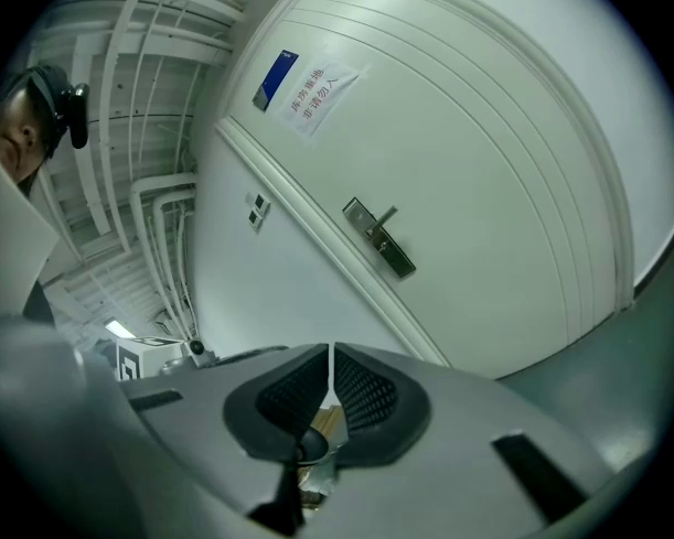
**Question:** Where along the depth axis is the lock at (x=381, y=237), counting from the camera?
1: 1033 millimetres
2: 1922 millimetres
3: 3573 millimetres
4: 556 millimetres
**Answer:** 4

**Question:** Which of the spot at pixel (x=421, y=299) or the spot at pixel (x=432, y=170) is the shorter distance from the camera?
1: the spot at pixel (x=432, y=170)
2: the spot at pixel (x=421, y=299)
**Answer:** 1

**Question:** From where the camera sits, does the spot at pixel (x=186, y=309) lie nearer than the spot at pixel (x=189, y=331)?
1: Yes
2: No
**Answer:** 1

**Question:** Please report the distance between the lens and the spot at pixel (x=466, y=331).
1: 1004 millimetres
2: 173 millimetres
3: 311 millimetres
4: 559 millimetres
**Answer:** 4

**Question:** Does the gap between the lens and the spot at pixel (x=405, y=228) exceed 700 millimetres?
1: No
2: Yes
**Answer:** 1

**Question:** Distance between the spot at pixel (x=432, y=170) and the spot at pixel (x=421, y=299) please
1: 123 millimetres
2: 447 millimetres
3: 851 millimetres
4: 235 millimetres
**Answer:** 2

